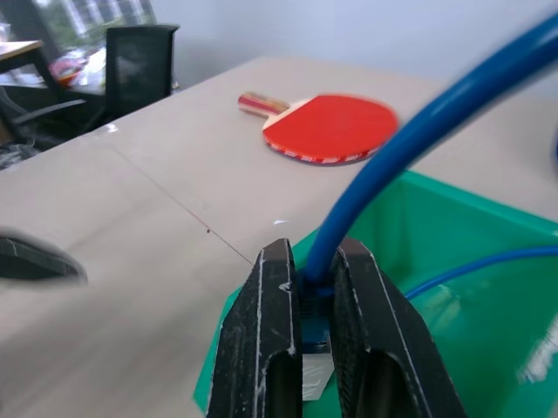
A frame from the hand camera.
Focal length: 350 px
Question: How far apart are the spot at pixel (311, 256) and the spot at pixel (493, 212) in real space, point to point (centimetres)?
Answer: ~15.2 centimeters

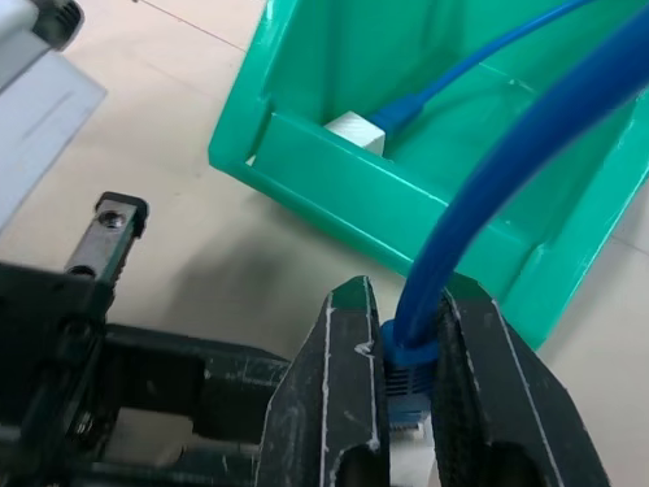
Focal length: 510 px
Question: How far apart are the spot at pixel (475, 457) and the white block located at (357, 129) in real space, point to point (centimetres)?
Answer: ~13.9 centimeters

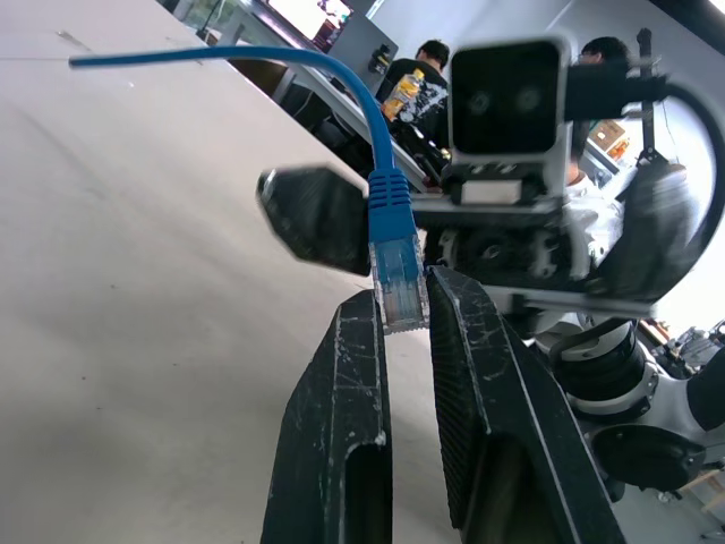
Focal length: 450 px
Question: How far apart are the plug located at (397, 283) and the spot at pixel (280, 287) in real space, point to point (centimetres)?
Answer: ~19.6 centimeters

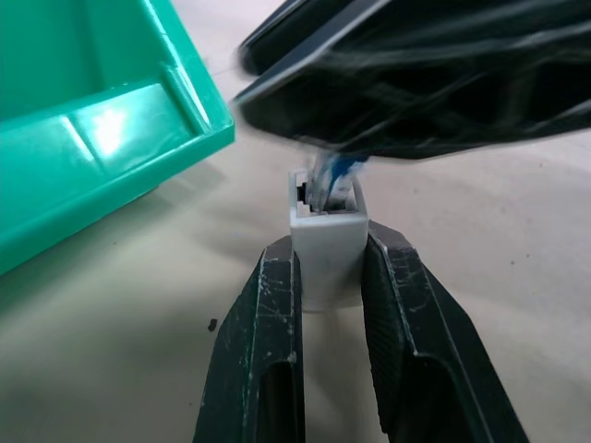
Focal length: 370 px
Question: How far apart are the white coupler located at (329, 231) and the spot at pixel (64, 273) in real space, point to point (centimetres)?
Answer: ~8.2 centimeters

